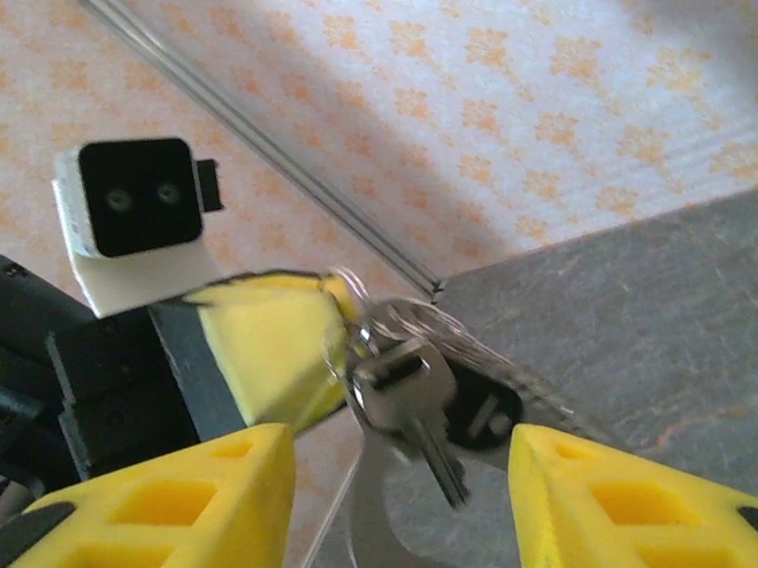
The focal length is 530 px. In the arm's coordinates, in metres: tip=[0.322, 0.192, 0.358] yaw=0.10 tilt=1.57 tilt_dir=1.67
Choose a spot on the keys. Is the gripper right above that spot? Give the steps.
Keys: at (410, 396)
Where the gripper would land: below the image
Error right in the image ≈ -0.014 m
Error up in the image ≈ 0.036 m
Image right, in the arm's axes = (cos(yaw), sin(yaw)) = (cos(0.10), sin(0.10)) = (0.995, 0.100)
Image up, in the arm's axes = (-sin(yaw), cos(yaw)) = (-0.100, 0.995)
Move = error right · image right + error up · image up = -0.014 · (0.995, 0.100) + 0.036 · (-0.100, 0.995) = (-0.018, 0.034) m
New position = tip + move = (0.322, 0.192) + (-0.018, 0.034) = (0.304, 0.226) m
Distance to move = √((-0.018)² + 0.034²) = 0.038 m
Lined up (within 0.02 m)? 0.038 ≥ 0.02, so no
